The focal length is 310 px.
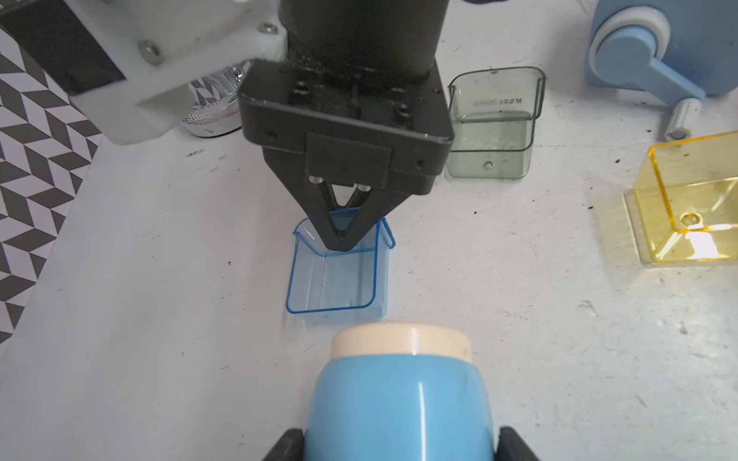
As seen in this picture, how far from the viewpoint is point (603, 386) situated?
5.12 inches

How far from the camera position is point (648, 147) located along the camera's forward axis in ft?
0.56

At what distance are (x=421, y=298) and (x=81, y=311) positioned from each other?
29.6 centimetres

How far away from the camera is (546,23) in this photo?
0.24m

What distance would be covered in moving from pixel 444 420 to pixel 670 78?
202 millimetres

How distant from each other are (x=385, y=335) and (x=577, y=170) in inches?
6.32

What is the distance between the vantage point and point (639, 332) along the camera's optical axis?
135 mm

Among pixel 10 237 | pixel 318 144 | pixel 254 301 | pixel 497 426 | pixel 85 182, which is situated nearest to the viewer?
pixel 318 144

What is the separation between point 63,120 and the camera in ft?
1.23

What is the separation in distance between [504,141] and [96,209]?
0.40 metres

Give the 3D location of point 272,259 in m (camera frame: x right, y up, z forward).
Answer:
(-0.068, -0.021, 0.226)

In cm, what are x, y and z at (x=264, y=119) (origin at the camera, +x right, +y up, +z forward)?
(-3.1, 3.1, 9.8)

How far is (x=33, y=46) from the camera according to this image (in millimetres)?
118

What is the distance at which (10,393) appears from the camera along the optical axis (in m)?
0.26

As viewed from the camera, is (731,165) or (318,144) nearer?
(318,144)

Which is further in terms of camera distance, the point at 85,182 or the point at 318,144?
the point at 85,182

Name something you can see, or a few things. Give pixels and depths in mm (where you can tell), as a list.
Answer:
- pencil sharpener [694,12]: 150 mm
- clear blue tray [334,278]

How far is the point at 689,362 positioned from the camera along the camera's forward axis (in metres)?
0.12
